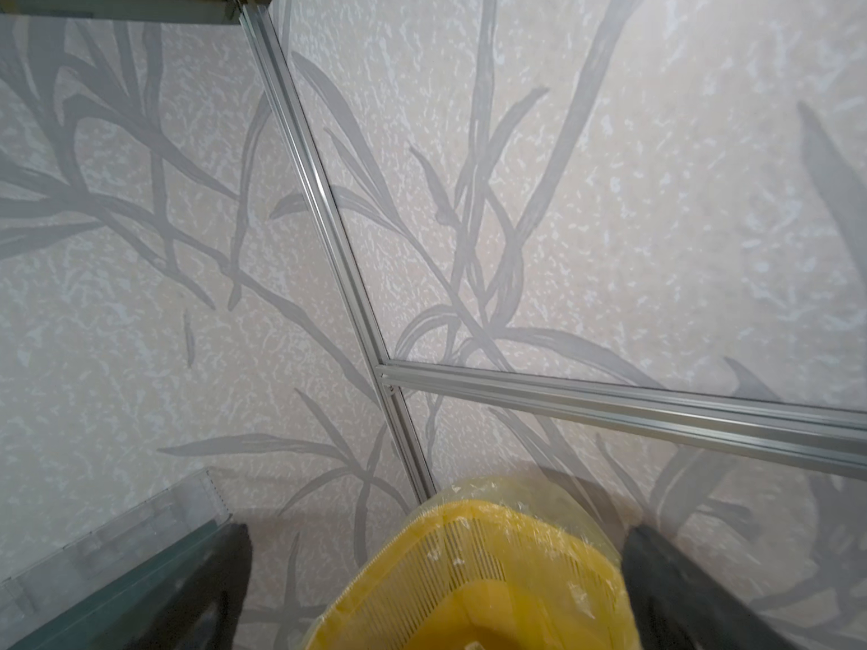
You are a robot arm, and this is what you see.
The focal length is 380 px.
Align with the yellow bin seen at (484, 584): left or right?
=> Right, I think.
Along the approach direction, how far is the yellow bin past the fingertips? Round it.
=> About 8 inches along the axis.
